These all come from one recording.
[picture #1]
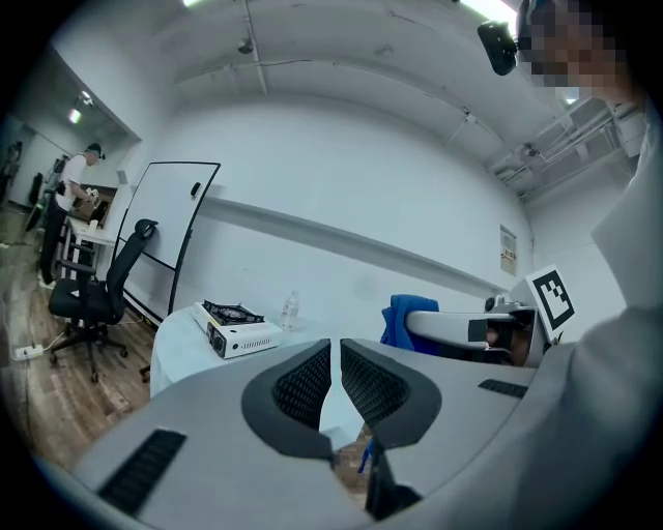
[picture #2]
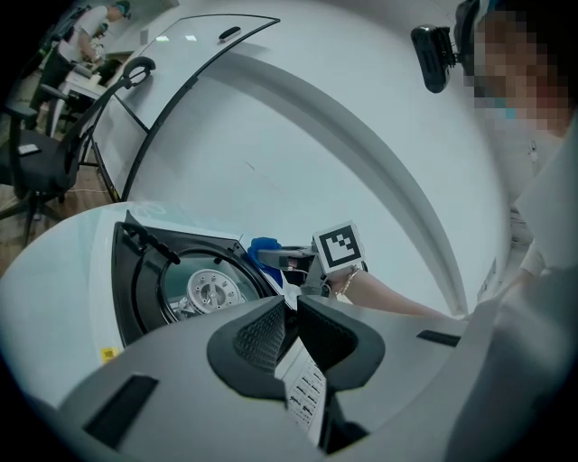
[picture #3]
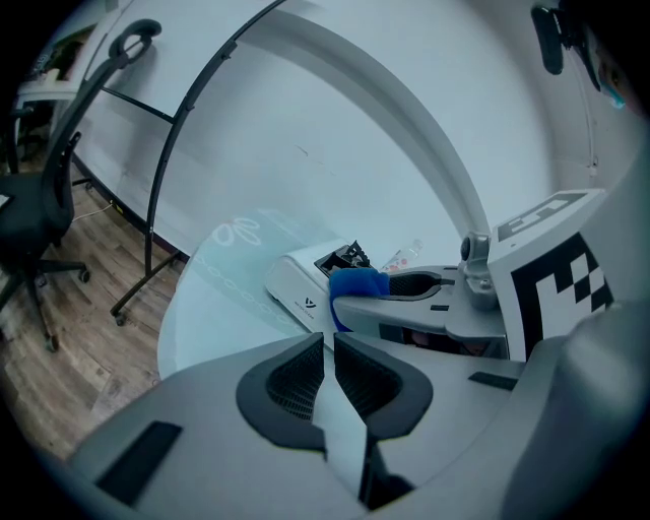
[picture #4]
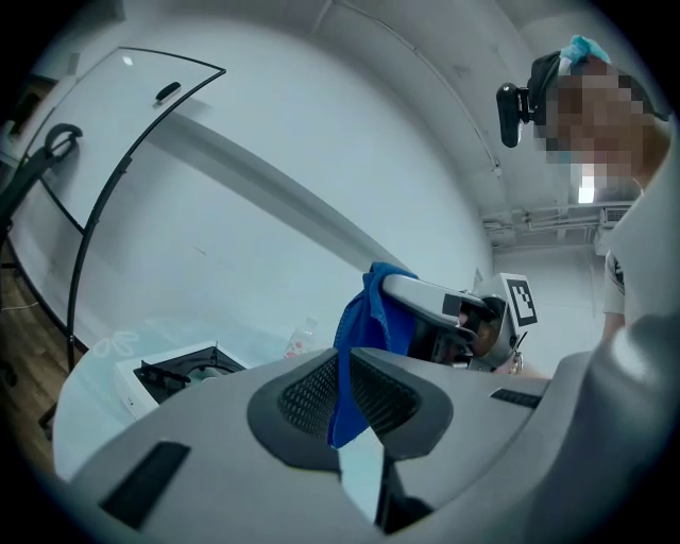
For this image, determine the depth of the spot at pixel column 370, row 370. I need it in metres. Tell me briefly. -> Depth: 0.081 meters.
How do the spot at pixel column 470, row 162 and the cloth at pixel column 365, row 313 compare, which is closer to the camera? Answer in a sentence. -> It looks like the cloth at pixel column 365, row 313 is nearer.
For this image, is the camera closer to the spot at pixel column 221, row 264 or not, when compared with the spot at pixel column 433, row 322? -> no
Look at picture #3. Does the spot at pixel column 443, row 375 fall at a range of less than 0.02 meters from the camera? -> no
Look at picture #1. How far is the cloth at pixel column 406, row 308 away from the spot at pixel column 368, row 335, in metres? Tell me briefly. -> Close to 1.186 meters.
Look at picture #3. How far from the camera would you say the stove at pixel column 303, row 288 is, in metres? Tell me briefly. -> Looks like 0.170 meters.
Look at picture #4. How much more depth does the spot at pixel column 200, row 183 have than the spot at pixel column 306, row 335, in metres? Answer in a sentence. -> It's 0.108 meters farther away.
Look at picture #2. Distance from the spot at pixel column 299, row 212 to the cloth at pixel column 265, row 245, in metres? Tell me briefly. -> About 0.477 meters.
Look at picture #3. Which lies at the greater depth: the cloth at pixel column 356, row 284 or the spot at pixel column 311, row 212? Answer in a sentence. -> It's the spot at pixel column 311, row 212.
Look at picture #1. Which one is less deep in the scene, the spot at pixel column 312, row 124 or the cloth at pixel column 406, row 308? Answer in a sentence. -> I'd say the cloth at pixel column 406, row 308.
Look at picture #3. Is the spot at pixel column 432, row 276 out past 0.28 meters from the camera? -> no
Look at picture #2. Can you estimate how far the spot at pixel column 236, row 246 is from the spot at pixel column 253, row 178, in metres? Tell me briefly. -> Close to 0.544 meters.
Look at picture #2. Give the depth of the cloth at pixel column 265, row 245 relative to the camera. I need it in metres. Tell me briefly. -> Depth: 0.266 meters.
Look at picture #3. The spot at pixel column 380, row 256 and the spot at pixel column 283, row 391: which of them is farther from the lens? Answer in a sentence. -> The farther one is the spot at pixel column 380, row 256.
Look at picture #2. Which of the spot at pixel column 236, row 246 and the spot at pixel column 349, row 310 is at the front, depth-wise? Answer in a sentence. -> The nearer one is the spot at pixel column 349, row 310.
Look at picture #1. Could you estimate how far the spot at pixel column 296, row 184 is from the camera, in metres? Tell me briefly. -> Somewhere near 1.144 meters.
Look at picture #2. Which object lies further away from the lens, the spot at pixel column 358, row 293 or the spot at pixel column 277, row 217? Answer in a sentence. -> That would be the spot at pixel column 277, row 217.
